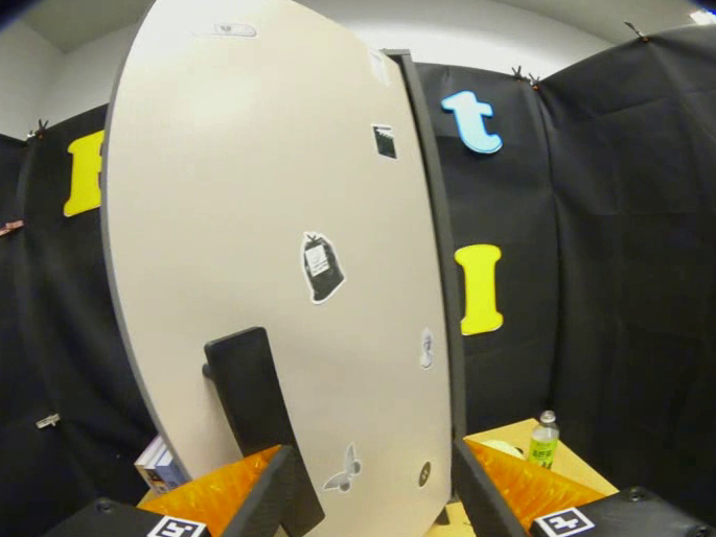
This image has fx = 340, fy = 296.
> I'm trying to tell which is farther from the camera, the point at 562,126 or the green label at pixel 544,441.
the point at 562,126
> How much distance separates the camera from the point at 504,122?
980 mm
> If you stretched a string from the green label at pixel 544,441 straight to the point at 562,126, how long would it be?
1097 mm
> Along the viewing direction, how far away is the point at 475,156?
960 mm
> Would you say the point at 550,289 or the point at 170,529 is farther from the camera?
the point at 550,289
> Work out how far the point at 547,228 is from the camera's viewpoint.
1002 mm
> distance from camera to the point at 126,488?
704 mm
